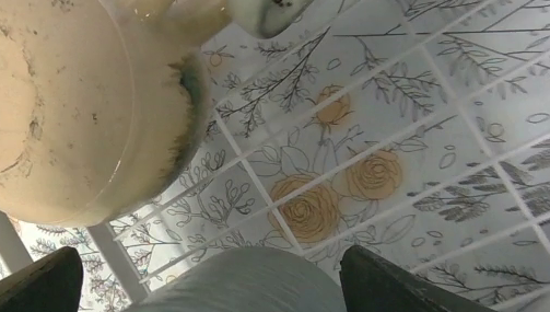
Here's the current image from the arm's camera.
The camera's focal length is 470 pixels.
Operator: Can you tell how far pixel (390, 227) is from the camera?
Robot: 24.5 cm from the camera.
Operator: Measure how much further back pixel (498, 219) is relative to pixel (46, 16).
Robot: Around 9.3 cm, I think.
Operator: Pixel (53, 99) vs pixel (262, 133), which is nearer the lens?
Robot: Pixel (53, 99).
Operator: What's the camera's distance to pixel (35, 1)?
Robot: It's roughly 13.9 cm from the lens.
Operator: Where along the depth axis is pixel (517, 263), counting from the camera?
Robot: 23.1 cm from the camera.
Operator: Estimate the true distance between pixel (35, 1) and pixel (390, 227).
Robot: Roughly 18.7 cm.
Operator: how far apart pixel (517, 263) and pixel (262, 133)
Robot: They're about 13.7 cm apart.
